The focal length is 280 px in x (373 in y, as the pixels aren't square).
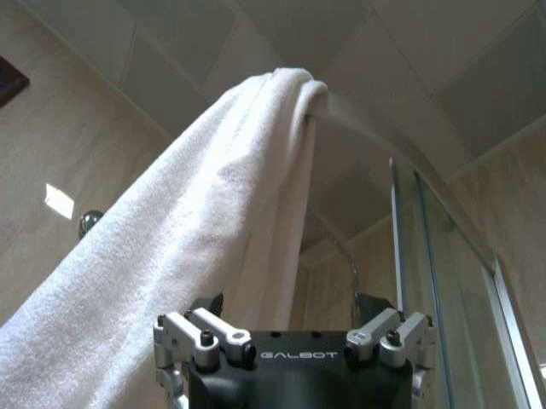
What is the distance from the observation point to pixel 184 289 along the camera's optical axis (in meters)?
0.276

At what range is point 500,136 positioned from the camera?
0.946 metres

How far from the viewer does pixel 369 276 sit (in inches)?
48.01

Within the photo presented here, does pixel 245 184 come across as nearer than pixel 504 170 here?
Yes

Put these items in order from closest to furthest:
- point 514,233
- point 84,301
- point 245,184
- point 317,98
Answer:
point 84,301 < point 245,184 < point 317,98 < point 514,233

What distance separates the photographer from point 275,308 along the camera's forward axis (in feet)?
1.324

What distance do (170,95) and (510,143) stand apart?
4.215ft

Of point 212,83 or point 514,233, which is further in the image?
point 212,83

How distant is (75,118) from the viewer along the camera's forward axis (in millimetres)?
1074

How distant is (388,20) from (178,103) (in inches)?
32.83

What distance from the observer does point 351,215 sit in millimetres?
1290

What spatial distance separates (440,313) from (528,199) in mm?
599

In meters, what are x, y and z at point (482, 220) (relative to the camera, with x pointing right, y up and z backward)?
(0.689, -0.025, -0.909)

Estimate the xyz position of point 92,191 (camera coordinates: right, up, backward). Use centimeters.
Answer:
(-67.3, 5.3, -102.5)

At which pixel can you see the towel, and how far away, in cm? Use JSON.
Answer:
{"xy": [214, 212], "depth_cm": 32.9}

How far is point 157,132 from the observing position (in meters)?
1.273

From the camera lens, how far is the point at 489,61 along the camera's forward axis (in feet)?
2.750

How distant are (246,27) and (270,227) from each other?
722 mm
